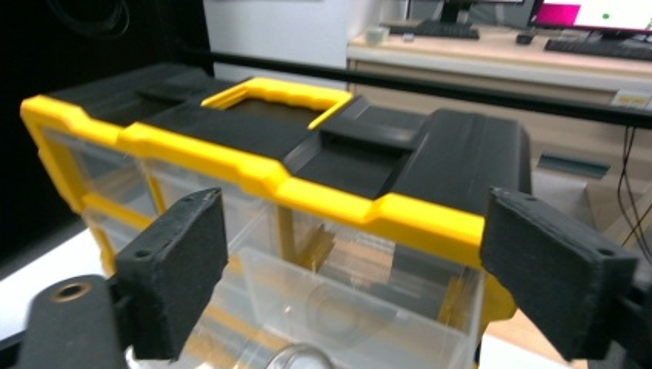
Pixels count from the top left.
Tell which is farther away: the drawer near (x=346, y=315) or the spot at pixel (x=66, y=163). The spot at pixel (x=66, y=163) lies farther out.
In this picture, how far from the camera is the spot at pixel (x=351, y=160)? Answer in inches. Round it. The camera is 8 in from the spot at pixel (x=351, y=160).
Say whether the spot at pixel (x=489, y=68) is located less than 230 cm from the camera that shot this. Yes
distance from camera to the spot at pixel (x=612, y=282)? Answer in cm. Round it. Estimated at 6 cm.
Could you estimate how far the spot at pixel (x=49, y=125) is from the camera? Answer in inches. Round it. Close to 11 in.
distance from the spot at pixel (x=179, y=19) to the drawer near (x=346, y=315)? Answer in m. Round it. Estimated: 1.57 m.
